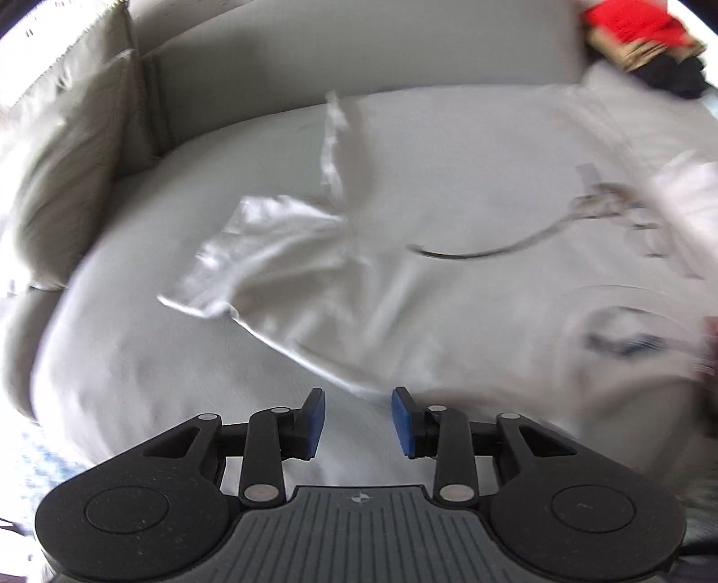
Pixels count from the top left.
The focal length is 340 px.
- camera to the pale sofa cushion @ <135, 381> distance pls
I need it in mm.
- Approx. 230 mm
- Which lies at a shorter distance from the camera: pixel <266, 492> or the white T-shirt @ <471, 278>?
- Pixel <266, 492>
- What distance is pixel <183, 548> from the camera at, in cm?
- Approx. 4.0 cm
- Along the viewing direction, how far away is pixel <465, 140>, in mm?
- Approx. 354 mm
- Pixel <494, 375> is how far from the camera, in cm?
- Approx. 17.6 cm
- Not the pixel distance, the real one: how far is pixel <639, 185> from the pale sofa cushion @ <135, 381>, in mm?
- Approx. 554 mm
